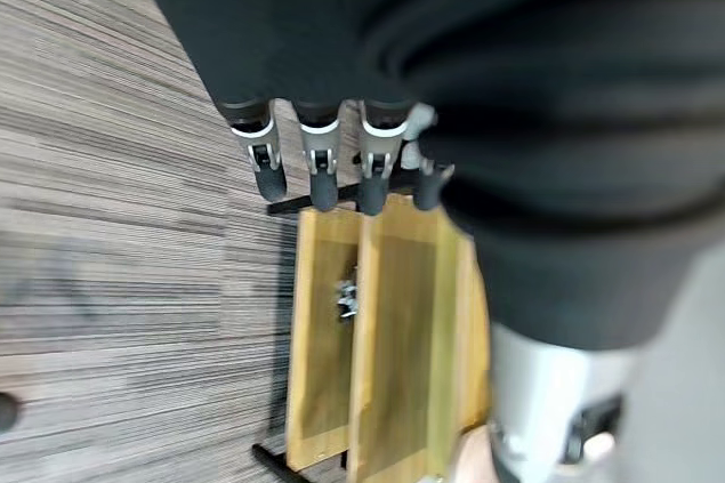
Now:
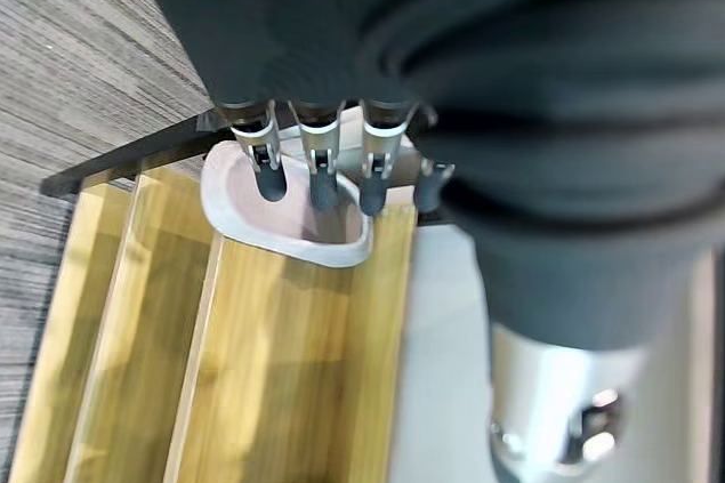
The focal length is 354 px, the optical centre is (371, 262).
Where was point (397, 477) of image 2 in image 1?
hidden
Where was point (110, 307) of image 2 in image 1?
[359, 291]
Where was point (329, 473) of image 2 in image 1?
hidden
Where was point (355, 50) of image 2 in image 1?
on the gripper
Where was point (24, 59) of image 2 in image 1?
hidden
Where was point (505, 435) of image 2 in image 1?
on the gripper
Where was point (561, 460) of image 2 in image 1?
on the gripper
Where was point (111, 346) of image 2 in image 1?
[360, 316]
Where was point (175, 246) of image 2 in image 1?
[386, 246]
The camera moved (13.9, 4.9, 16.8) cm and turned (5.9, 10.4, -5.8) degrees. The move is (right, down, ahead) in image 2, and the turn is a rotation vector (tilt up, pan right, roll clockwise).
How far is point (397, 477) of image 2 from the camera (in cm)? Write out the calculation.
In image 1: hidden, so can't triangulate
Estimated depth ≈ 39.4 cm
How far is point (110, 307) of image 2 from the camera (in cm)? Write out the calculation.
In image 1: (359, 291)
Lens distortion: small
Without the rotation = (359, 291) rotated by (-5.9, -10.4, 5.8) degrees = (288, 325)
Parallax in x = 288 - 110 = 178 px
Pixels from centre = 288 - 371 = -83 px
Depth = (focal length · move right - pixels from centre · move ahead) / parallax = (354 · 13.9 - (-83) · 16.8) / 178 = (4920.6 - (-1394.4)) / 178 = 6315 / 178 = 35.5 cm
